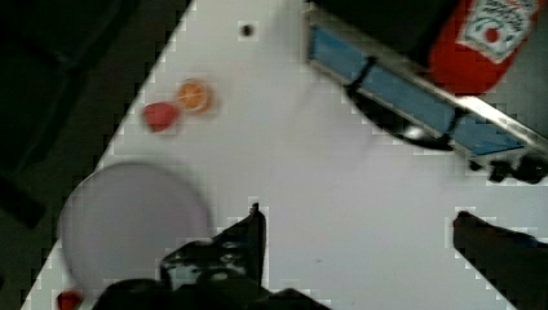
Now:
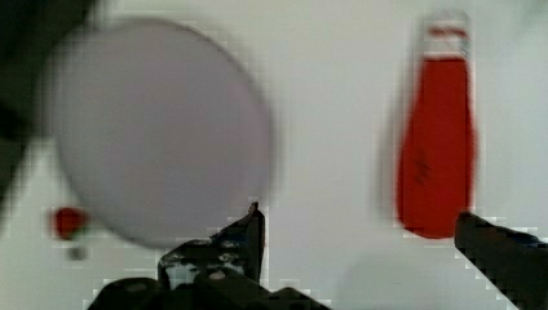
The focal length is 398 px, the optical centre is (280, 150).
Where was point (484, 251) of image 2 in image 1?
on the gripper
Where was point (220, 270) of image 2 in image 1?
on the gripper
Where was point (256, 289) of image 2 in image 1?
on the gripper
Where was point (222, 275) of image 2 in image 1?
on the gripper
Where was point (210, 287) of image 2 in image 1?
on the gripper
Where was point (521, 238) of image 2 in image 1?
on the gripper
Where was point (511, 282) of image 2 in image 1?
on the gripper
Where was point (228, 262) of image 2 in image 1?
on the gripper
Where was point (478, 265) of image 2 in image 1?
on the gripper
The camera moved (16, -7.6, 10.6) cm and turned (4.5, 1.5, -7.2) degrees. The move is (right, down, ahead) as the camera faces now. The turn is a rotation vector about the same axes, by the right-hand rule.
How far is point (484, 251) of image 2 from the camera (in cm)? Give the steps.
Match in image 1: it moves with the camera, so can't triangulate
Estimated depth ~ 15.1 cm
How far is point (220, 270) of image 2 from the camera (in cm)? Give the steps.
Match in image 1: it moves with the camera, so can't triangulate
Estimated depth ~ 10.4 cm
